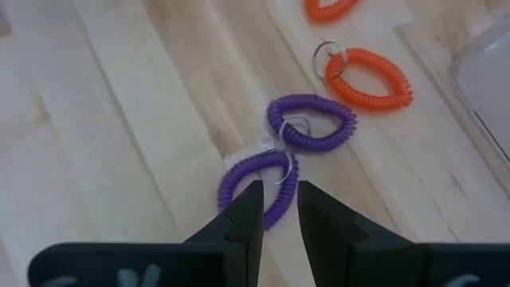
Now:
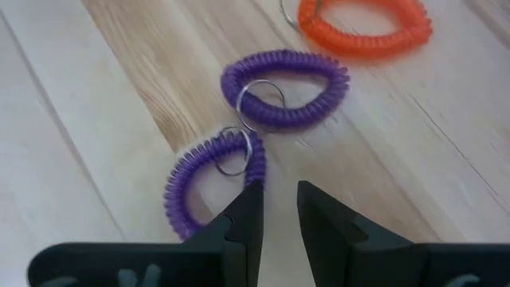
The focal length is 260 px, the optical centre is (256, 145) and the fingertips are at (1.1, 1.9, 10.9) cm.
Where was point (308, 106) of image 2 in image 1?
[329, 138]
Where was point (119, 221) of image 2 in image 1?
[174, 212]
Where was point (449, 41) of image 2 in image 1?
[422, 108]
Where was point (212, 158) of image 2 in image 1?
[256, 169]
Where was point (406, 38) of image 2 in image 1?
[396, 101]
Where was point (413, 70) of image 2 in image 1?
[397, 123]
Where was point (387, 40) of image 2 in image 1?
[384, 100]
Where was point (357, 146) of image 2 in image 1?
[356, 170]
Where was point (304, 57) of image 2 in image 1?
[328, 102]
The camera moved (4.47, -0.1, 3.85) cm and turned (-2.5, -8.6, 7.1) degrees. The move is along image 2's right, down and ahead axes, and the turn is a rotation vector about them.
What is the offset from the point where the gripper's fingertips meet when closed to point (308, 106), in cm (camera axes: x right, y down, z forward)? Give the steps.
Match in image 1: (329, 138)
Lens distortion: small
With the camera's turn undone = (329, 138) rotated by (2.5, 8.6, -7.1) degrees = (371, 114)
Disparity in x = 371 - 308 = 63 px
Pixels from centre = 371 - 256 = 115 px
Depth = (focal length · move right - pixels from centre · move ahead) / disparity = (260 · 4.47 - 115 · 3.85) / 63 = (1162.2 - 442.75) / 63 = 719.45 / 63 = 11.4 cm
Right of the camera = (x - centre x) · depth / focal length = (308 - 256) · 11.4 / 260 = 2.3 cm
Down from the camera = (y - centre y) · depth / focal length = (106 - 145) · 11.4 / 260 = -1.7 cm
Offset = (right, down, depth) - fingertips = (2.3, -1.7, 11.4) - (1.1, 1.9, 10.9) = (1.2, -3.6, 0.5) cm
Between the fingers? no
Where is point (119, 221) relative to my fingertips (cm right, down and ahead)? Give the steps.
Match in image 1: (174, 212)
Lens distortion: small
With the camera's turn undone = (174, 212) rotated by (2.5, 8.6, -7.1) degrees = (224, 205)
Disparity in x = 224 - 119 = 105 px
Pixels from centre = 224 - 256 = -32 px
Depth = (focal length · move right - pixels from centre · move ahead) / disparity = (260 · 4.47 - (-32) · 3.85) / 105 = (1162.2 - (-123.2)) / 105 = 1285.4 / 105 = 12.2 cm
Right of the camera = (x - centre x) · depth / focal length = (119 - 256) · 12.2 / 260 = -6.4 cm
Down from the camera = (y - centre y) · depth / focal length = (221 - 145) · 12.2 / 260 = 3.6 cm
Offset = (right, down, depth) - fingertips = (-6.4, 3.6, 12.2) - (1.1, 1.9, 10.9) = (-7.5, 1.7, 1.3) cm
Between the fingers? no
